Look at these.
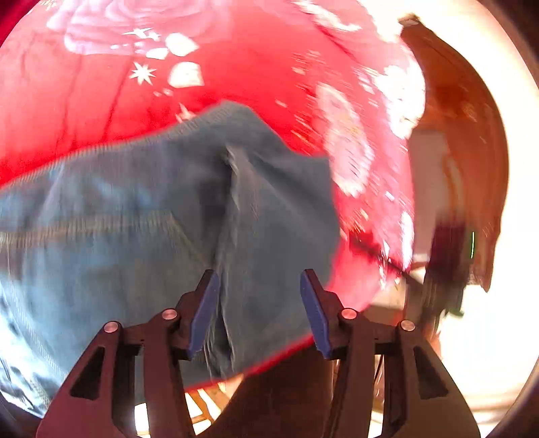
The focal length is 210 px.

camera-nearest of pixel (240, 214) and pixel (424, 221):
pixel (240, 214)
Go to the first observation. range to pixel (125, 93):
0.126 m
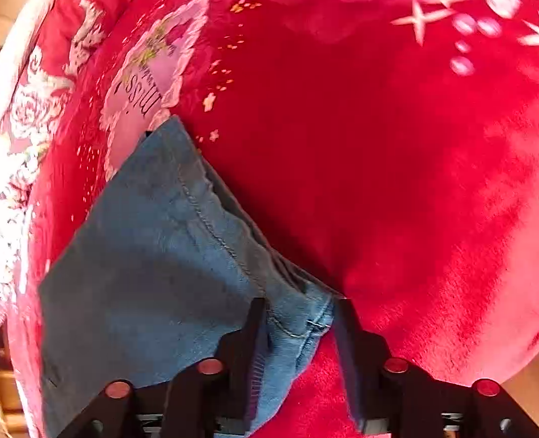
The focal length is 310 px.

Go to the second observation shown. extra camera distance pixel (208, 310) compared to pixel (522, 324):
0.067 m
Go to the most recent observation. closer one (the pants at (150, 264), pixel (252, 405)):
pixel (252, 405)
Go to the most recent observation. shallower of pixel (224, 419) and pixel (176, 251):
pixel (224, 419)
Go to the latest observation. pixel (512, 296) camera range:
0.084 m
